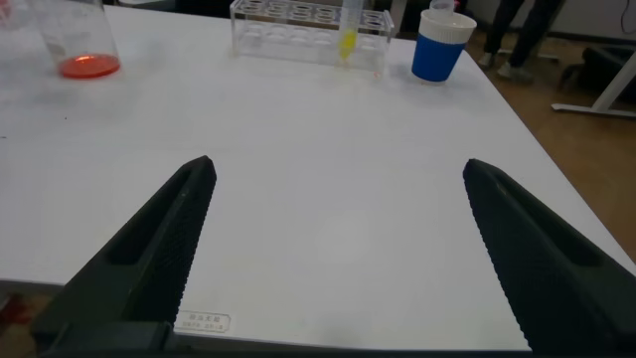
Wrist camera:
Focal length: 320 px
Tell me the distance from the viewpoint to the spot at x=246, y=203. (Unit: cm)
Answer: About 28.7 centimeters from the camera.
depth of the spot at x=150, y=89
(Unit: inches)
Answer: The depth is 16.2 inches.
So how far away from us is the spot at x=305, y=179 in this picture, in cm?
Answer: 31.7 centimeters, roughly.
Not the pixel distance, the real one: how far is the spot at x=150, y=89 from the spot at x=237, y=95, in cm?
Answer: Roughly 11.0 centimeters in a straight line.
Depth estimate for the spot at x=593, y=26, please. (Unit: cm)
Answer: Estimated at 316.5 centimeters.
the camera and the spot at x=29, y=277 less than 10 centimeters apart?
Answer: No
